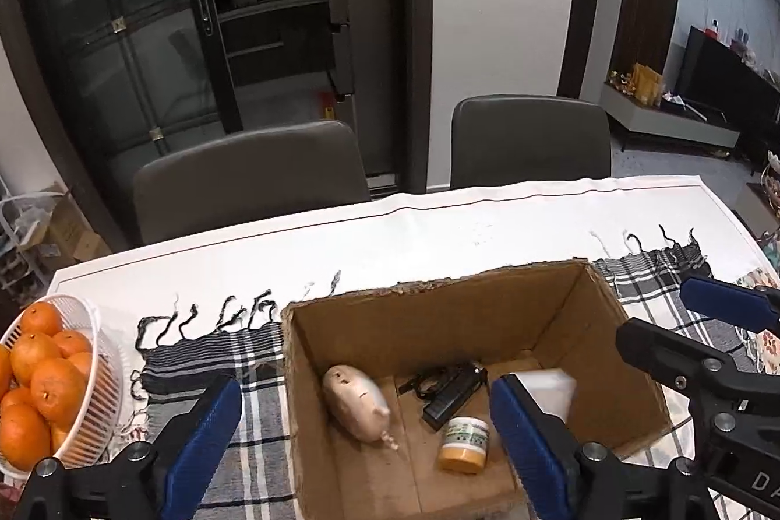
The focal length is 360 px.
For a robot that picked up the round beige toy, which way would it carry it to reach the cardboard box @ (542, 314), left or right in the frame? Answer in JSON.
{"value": "right"}
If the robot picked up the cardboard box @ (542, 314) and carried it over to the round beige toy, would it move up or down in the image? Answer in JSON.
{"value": "down"}
